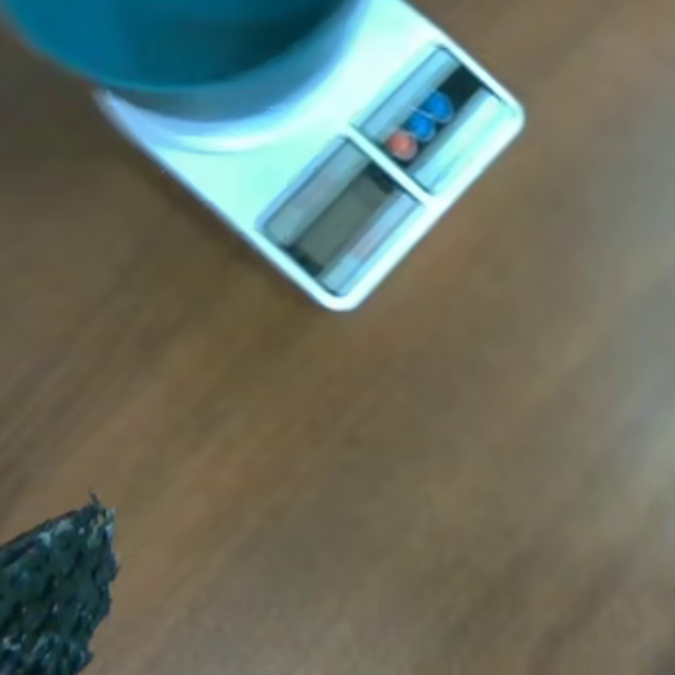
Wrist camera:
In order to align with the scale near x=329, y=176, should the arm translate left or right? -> Left.
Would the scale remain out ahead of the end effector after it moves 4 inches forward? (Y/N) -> Y.
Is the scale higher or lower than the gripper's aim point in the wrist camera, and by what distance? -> Up: 0.1 inches.
